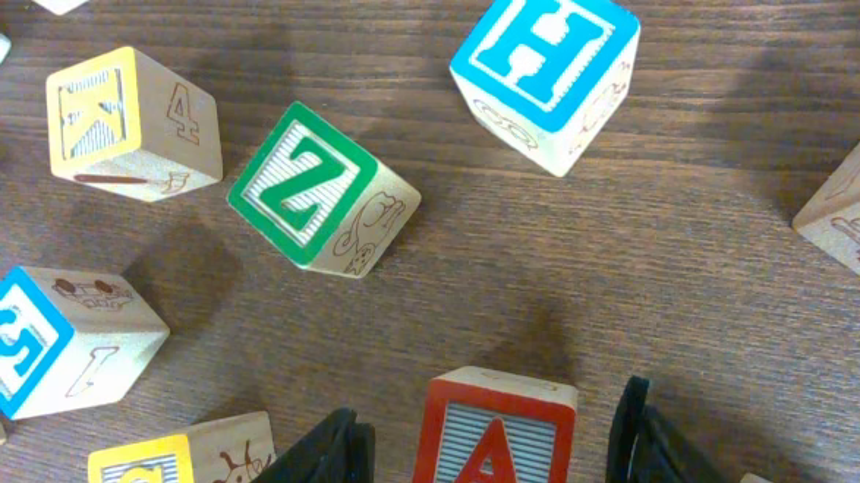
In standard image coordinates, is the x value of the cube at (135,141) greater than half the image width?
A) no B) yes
A
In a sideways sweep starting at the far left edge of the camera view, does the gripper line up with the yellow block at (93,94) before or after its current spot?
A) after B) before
B
